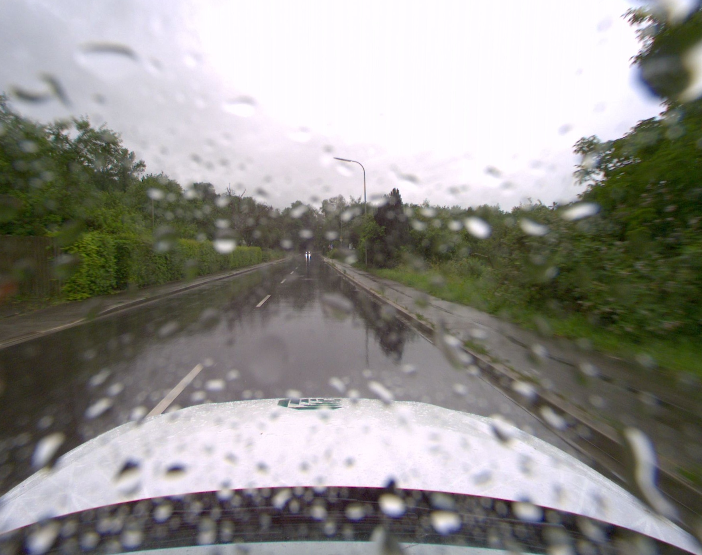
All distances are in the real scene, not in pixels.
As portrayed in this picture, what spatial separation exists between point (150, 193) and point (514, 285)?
2303 inches

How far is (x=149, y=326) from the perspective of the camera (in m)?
15.9

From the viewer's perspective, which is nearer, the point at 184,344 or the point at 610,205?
the point at 184,344

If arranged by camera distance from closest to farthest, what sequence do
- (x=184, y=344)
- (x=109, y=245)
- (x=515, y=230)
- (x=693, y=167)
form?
(x=184, y=344) → (x=693, y=167) → (x=515, y=230) → (x=109, y=245)

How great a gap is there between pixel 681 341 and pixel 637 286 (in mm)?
1107

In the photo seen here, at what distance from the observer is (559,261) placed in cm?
821

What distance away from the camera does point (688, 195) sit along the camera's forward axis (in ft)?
27.1

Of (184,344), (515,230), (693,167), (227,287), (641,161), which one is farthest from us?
(227,287)

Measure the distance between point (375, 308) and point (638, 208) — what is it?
19.6 meters

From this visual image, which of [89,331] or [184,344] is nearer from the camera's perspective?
[184,344]

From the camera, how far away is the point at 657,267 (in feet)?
23.8

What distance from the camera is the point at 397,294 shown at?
13125mm

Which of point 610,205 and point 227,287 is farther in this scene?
point 227,287

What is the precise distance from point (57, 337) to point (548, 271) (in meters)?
13.2

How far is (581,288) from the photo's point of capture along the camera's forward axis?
717 cm

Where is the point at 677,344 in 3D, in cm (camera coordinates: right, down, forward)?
(413, 82, 563)

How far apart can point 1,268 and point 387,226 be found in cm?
2066

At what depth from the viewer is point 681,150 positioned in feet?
27.2

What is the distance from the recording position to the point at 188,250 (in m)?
21.2

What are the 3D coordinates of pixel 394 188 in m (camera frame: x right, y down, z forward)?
(2.78, -6.09, 26.84)

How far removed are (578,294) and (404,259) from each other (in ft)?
47.2

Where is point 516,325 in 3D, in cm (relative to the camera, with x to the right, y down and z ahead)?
(299, 85, 769)

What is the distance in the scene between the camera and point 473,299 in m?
10.8
